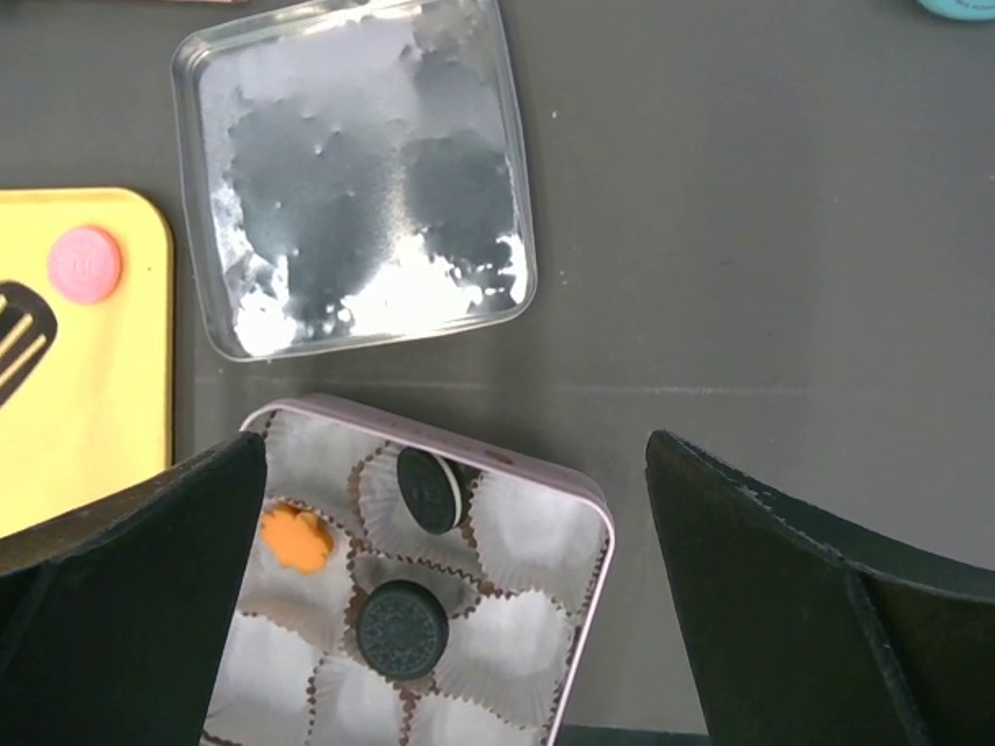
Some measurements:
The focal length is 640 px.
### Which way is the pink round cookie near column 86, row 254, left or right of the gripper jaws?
That's left.

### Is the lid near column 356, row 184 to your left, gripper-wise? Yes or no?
Yes.

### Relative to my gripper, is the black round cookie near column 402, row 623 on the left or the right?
For the black round cookie near column 402, row 623, it's left.

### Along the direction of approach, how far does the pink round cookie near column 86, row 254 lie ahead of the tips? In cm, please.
Still 20cm.

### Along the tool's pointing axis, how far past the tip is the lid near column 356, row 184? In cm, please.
About 22cm along the axis.

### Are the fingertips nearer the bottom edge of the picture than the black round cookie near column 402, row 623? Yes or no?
No.

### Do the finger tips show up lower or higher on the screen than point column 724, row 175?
In the picture, the finger tips appear lower than point column 724, row 175.

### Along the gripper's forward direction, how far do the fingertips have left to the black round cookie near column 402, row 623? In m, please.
Approximately 0.02m.

